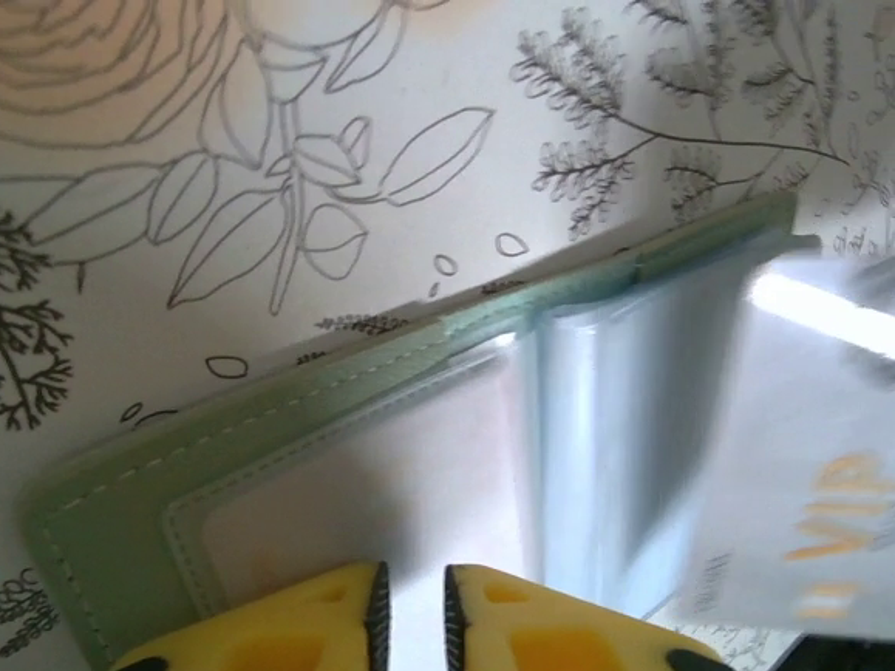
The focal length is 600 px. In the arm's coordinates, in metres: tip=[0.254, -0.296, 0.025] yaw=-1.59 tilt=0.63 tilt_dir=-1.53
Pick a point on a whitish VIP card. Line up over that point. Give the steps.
Whitish VIP card: at (833, 518)
Spot straight below the gripper: (400, 575)
Gap right in the image ≈ 0.071 m
Gap up in the image ≈ -0.001 m
Image right, in the arm's axes = (cos(yaw), sin(yaw)) = (cos(-1.59), sin(-1.59)) = (-0.019, -1.000)
Image up, in the arm's axes = (-sin(yaw), cos(yaw)) = (1.000, -0.019)
Move = gap right × image right + gap up × image up = 0.071 × (-0.019, -1.000) + (-0.001) × (1.000, -0.019) = (-0.002, -0.071) m
Goal = tip + move = (0.254, -0.296) + (-0.002, -0.071) = (0.252, -0.367) m
Distance to move = √((-0.002)² + (-0.071)²) = 0.071 m
Lined up to begin with (within 0.02 m)? 0.071 ≥ 0.02, so no
